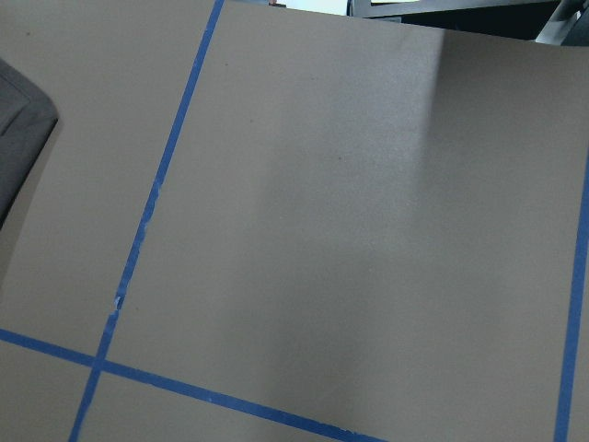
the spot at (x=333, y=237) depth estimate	402 millimetres
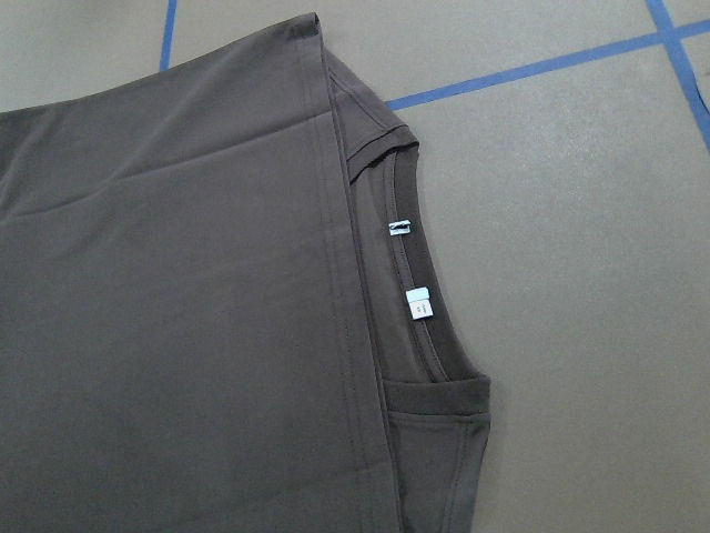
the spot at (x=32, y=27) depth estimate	583 millimetres
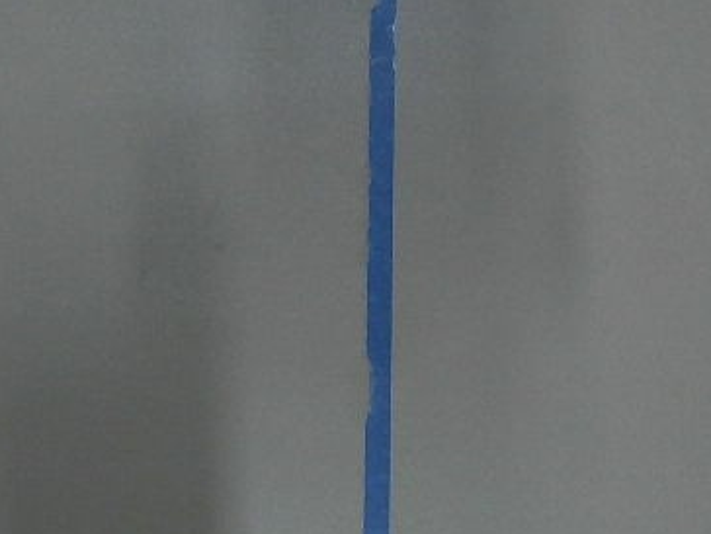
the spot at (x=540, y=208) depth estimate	356 millimetres
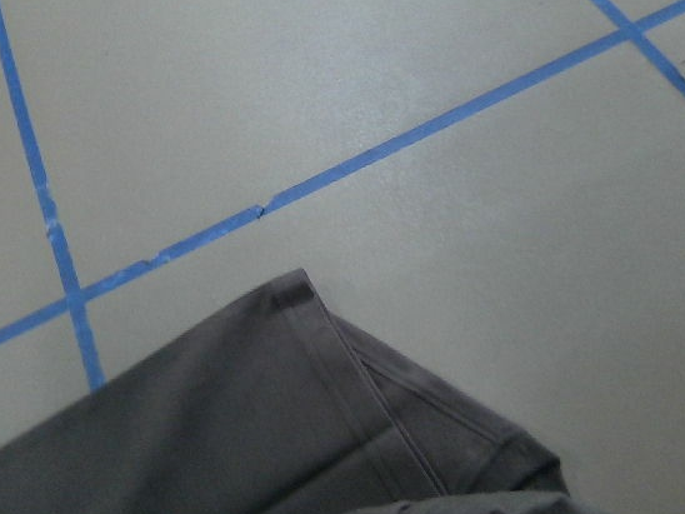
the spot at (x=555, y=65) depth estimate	378 millimetres
